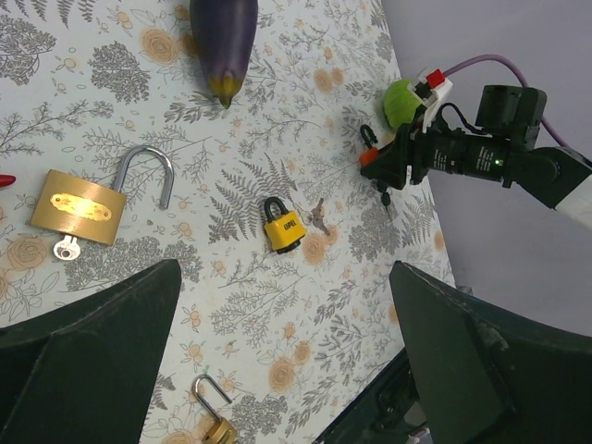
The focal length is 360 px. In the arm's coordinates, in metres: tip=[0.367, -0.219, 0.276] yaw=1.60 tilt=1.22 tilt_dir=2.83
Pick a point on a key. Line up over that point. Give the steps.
Key: pixel (67, 250)
Going straight down, the gripper lands at: (106, 286)
Error right in the picture ≈ -0.037 m
Error up in the picture ≈ 0.030 m
Picture right, in the arm's axes = (cos(yaw), sin(yaw)) = (cos(1.60), sin(1.60)) = (-0.029, 1.000)
Picture up, in the arm's axes = (-sin(yaw), cos(yaw)) = (-1.000, -0.029)
Move = error right · picture right + error up · picture up = -0.037 · (-0.029, 1.000) + 0.030 · (-1.000, -0.029) = (-0.029, -0.038) m
Goal = tip + move = (0.367, -0.219) + (-0.029, -0.038) = (0.338, -0.257) m
Distance to move = √((-0.029)² + (-0.038)²) = 0.048 m
Already lined up (within 0.02 m)? 0.048 ≥ 0.02, so no
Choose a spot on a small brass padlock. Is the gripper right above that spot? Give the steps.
Small brass padlock: pixel (220, 425)
Going straight down, the gripper lands at: (106, 286)
Error right in the picture ≈ 0.125 m
Error up in the picture ≈ -0.142 m
Picture right, in the arm's axes = (cos(yaw), sin(yaw)) = (cos(1.60), sin(1.60)) = (-0.029, 1.000)
Picture up, in the arm's axes = (-sin(yaw), cos(yaw)) = (-1.000, -0.029)
Move = error right · picture right + error up · picture up = 0.125 · (-0.029, 1.000) + (-0.142) · (-1.000, -0.029) = (0.138, 0.129) m
Goal = tip + move = (0.367, -0.219) + (0.138, 0.129) = (0.505, -0.090) m
Distance to move = √(0.138² + 0.129²) = 0.189 m
Lined up (within 0.02 m)? 0.189 ≥ 0.02, so no
